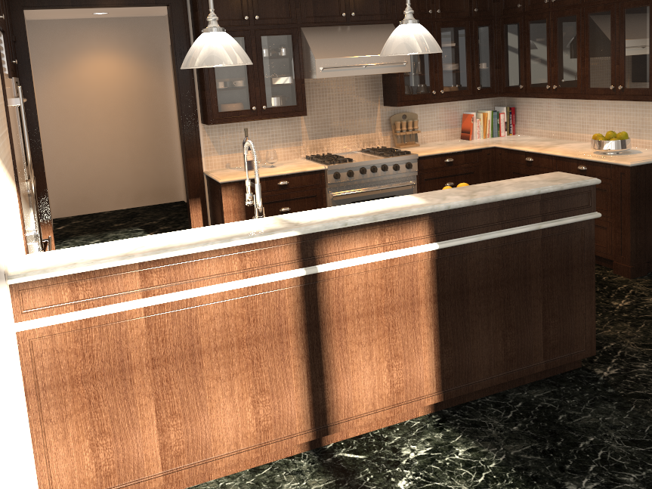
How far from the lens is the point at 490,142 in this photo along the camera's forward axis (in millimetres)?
6568

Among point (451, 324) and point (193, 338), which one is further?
point (451, 324)

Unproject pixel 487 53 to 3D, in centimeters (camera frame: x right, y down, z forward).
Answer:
(164, -193, 656)

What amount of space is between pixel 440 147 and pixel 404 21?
3363mm

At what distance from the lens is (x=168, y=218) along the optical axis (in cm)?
848

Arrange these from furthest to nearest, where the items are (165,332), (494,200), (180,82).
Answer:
(180,82) → (494,200) → (165,332)

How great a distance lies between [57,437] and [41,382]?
0.78ft

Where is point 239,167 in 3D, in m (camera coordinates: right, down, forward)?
(-0.79, -0.71, 6.09)

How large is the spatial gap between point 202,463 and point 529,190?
6.54ft

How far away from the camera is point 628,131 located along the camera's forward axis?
5.64m

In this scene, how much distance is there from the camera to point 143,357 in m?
2.80

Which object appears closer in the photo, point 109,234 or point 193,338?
point 193,338

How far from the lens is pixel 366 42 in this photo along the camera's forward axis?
585 centimetres

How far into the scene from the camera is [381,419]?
340cm

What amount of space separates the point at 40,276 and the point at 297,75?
12.4 ft

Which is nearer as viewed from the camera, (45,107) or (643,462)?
(643,462)

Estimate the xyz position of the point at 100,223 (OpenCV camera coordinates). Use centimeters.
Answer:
(-283, -27, 851)

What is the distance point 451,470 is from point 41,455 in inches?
66.4

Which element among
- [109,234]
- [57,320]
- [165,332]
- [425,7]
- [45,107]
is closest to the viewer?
[57,320]

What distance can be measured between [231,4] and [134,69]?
3.88 meters

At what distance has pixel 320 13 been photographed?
229 inches

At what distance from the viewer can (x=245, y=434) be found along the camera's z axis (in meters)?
3.05

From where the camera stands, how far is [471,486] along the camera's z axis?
2925 millimetres
